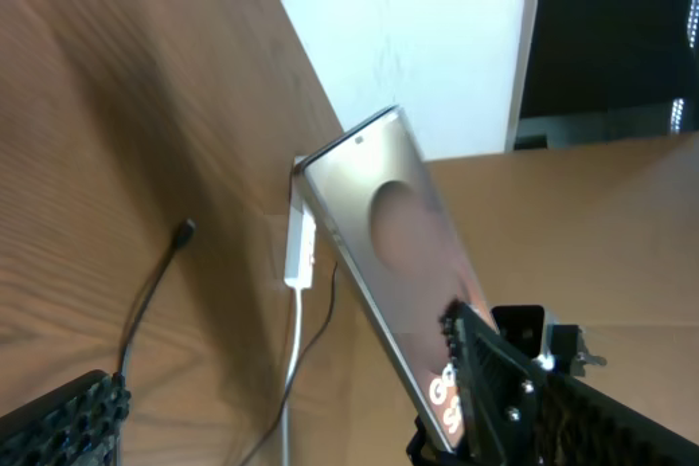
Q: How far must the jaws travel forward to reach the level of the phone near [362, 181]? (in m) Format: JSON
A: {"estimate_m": 0.124}
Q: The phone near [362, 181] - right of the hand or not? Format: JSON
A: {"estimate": true}
